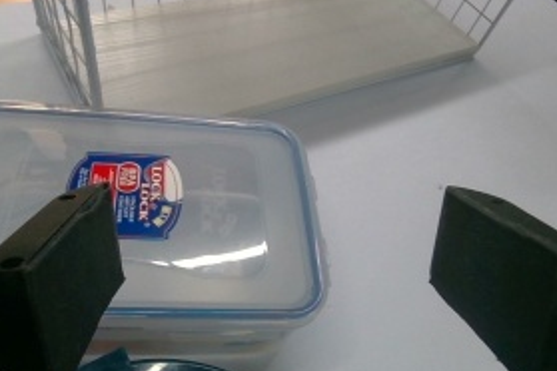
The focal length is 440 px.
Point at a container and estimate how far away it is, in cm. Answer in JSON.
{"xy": [180, 46], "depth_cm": 36.9}
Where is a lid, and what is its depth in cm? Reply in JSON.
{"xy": [210, 176], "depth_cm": 22.5}
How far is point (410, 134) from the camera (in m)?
0.37
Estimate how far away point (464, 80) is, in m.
0.43
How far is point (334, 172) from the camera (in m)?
0.33
